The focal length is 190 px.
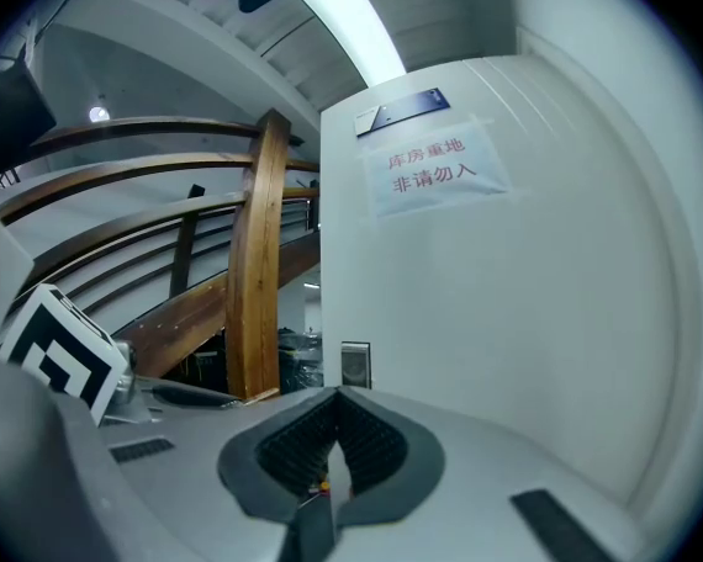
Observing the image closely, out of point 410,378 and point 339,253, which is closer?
point 410,378

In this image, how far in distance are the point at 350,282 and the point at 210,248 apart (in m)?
1.871

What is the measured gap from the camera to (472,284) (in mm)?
311

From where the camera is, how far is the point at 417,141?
39.9 cm

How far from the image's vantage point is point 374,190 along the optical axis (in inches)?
17.20

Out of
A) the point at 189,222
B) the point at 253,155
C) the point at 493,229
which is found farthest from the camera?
the point at 189,222

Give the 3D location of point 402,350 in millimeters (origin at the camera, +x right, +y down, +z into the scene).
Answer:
(103, 137, 350)

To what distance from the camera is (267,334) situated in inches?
24.07

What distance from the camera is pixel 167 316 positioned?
0.431 metres

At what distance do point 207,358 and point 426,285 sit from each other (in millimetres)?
1122

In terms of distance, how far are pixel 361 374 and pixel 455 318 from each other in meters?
0.222

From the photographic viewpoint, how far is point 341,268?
1.470 ft

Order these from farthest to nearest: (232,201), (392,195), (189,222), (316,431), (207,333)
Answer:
(189,222)
(232,201)
(207,333)
(392,195)
(316,431)

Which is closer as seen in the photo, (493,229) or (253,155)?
(493,229)

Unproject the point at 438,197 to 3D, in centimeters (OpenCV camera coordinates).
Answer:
(18.4, -17.6, 36.2)

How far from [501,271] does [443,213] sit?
0.158 meters

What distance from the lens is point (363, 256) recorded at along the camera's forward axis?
16.71 inches

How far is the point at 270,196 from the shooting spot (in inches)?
28.03

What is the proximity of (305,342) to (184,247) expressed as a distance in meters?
1.476

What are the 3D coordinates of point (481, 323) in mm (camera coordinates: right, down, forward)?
(232, 73, 293)

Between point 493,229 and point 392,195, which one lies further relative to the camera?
point 392,195

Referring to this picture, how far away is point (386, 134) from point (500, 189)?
325mm

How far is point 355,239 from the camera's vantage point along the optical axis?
440 millimetres
